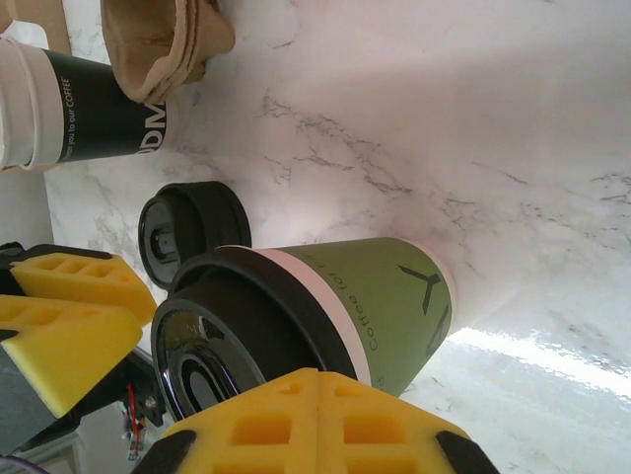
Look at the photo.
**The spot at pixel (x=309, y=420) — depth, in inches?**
2.6 in

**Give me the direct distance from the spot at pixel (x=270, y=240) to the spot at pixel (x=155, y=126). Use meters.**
0.141 m

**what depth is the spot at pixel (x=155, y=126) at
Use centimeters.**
31.8 cm

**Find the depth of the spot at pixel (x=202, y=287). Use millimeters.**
117 mm

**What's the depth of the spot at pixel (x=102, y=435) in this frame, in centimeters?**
65.5 cm

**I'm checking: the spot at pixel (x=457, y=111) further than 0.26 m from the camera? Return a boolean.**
false

